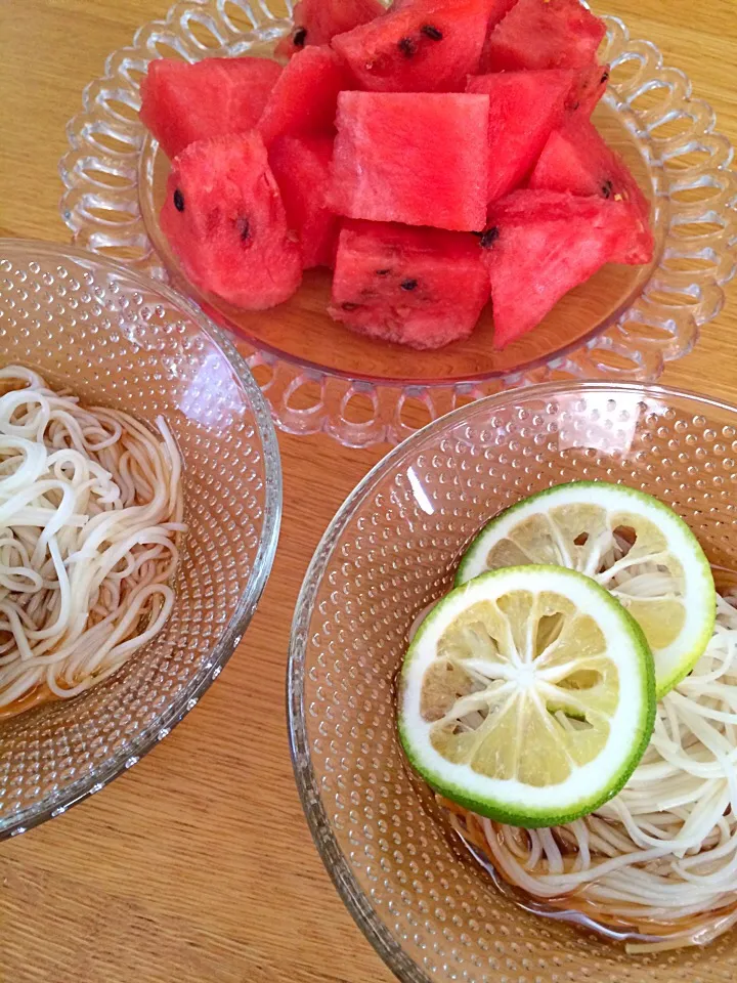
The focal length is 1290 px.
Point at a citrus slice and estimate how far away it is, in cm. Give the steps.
Position in the image: (528, 695)
Edges: (452, 798), (604, 591)
Apparent span = sqrt((604 - 452)**2 + (798 - 591)**2) = 257 px
Real span ~ 5.0 cm
Distance from the camera = focal length * real span / apparent span = 1290 * 5.0 / 257 = 25.1 cm
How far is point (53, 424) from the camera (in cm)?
30.5
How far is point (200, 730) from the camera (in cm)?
29.5
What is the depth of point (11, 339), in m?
0.311
